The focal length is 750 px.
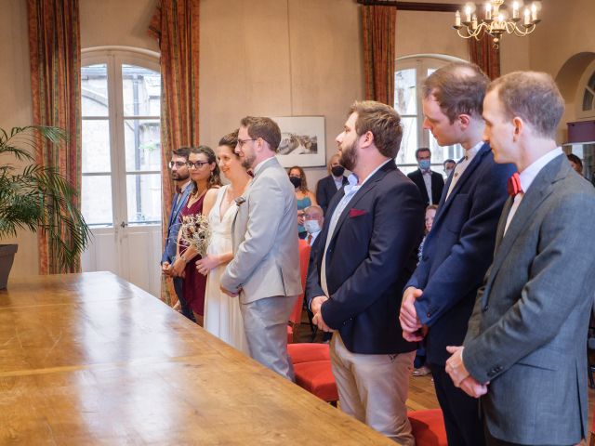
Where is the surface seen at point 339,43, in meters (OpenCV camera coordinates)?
(0.57, -2.41, 10.01)

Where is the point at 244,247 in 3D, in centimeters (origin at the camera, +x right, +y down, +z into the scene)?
(-26, 12, 375)

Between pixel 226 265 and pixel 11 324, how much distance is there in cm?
160

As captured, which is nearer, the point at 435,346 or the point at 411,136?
the point at 435,346

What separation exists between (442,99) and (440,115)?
5cm

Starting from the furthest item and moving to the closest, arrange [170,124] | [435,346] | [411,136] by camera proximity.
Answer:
[411,136]
[170,124]
[435,346]

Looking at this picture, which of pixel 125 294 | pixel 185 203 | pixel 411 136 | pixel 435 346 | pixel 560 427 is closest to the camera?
pixel 560 427

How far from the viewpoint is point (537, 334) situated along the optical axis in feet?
6.05

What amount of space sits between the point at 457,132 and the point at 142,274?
294 inches

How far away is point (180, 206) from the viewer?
18.4 ft

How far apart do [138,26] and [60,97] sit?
4.40 ft

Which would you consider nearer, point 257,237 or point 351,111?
point 351,111

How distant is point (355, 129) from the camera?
2961 mm

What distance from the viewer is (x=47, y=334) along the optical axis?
2760mm

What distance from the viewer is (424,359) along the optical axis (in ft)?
8.56

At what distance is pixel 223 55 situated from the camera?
31.2 ft

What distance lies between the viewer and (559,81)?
10.4 metres

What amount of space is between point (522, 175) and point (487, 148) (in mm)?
385

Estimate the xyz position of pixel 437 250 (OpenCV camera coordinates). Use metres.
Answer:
(0.46, 0.09, 2.46)

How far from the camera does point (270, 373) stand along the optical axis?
2.03 meters

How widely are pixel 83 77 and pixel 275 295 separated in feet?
21.0

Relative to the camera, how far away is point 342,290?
281cm
